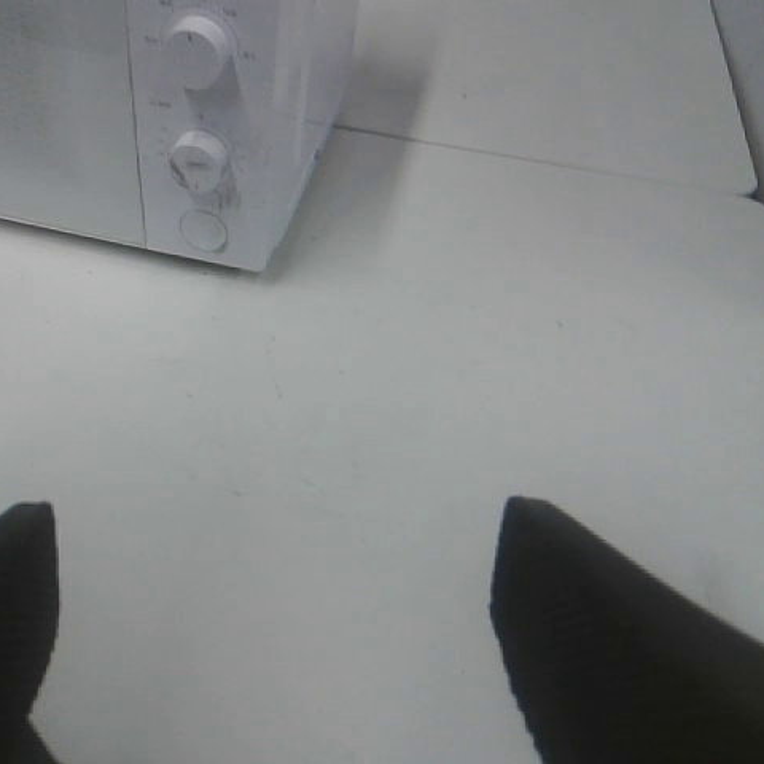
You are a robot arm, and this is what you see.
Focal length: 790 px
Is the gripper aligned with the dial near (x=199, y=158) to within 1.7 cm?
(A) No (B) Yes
A
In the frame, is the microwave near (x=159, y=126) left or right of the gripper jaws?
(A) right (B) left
B
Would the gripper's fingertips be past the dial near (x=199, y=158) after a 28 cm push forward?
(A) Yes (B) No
B
